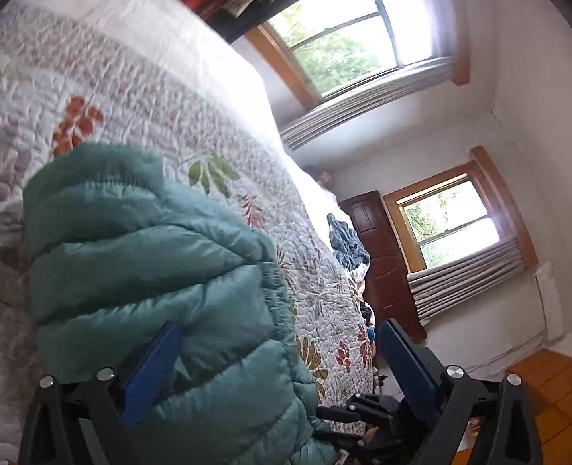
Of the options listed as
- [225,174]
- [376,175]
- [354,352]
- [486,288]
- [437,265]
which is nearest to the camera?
[225,174]

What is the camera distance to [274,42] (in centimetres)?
153.0

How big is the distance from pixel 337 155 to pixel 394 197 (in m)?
0.86

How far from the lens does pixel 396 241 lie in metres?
2.52

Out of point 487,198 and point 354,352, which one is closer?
point 354,352

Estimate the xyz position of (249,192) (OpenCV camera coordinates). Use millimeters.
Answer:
(-78, -87, 521)

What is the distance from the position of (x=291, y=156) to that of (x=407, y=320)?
216.5 centimetres

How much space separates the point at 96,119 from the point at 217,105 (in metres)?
0.38

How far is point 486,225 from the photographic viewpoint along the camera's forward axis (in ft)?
6.97

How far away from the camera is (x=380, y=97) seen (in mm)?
1939

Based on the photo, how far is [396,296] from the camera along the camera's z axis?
2333 mm

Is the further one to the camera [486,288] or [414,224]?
[414,224]

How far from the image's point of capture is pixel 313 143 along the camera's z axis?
2.58 metres

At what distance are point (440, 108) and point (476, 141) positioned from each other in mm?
675

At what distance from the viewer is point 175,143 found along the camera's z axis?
0.36 m

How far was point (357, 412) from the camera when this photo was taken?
0.23m

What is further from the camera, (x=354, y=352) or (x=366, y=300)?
(x=366, y=300)

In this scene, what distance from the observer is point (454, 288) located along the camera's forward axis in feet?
6.71

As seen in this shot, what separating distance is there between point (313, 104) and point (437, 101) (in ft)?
4.88

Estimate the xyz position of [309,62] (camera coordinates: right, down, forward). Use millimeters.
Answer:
(223, -1541, 1822)

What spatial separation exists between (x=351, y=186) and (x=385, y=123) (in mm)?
920

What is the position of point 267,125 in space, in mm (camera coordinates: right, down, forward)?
(-65, -397, 845)

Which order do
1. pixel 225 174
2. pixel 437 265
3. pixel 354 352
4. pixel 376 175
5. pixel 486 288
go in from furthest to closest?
pixel 376 175 > pixel 437 265 > pixel 486 288 > pixel 354 352 > pixel 225 174
